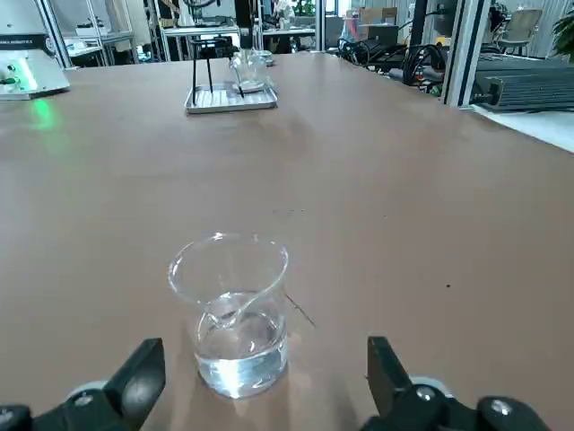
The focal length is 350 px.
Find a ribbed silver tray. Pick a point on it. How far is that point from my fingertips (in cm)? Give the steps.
Where the fingertips would meet: at (269, 338), depth: about 15.6 cm
Ribbed silver tray: at (224, 99), depth: about 77.6 cm
Ahead = object depth - fingertip depth = 77.6 - 15.6 = 62.0 cm
Right of the fingertips: about -13.4 cm
Down from the fingertips: about -31.8 cm
Straight-line distance = sqrt(ahead^2 + right^2 + down^2) = sqrt(62.0^2 + (-13.4)^2 + (-31.8)^2) = 71.0 cm
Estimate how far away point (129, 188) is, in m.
0.42
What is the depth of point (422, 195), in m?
0.38
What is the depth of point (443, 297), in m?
0.24
